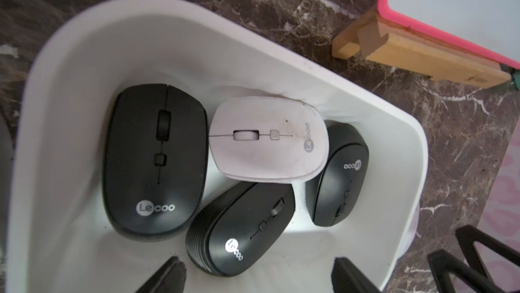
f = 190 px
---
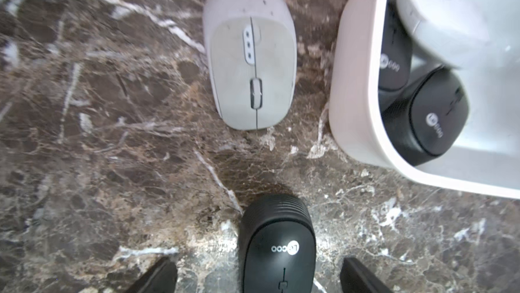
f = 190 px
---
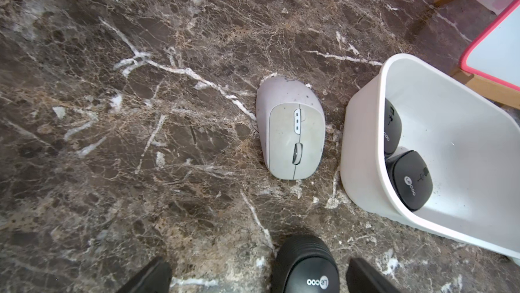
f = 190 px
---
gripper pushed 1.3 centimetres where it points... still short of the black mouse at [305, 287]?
yes
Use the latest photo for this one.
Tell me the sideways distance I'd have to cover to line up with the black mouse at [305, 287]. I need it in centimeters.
right 3.8
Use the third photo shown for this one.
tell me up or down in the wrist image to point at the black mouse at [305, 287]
down
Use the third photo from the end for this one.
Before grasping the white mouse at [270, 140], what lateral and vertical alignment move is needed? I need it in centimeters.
right 0.8 and up 3.7
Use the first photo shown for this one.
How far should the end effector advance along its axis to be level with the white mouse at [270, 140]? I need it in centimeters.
6.2
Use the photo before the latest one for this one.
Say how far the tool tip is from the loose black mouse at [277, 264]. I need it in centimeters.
4.6
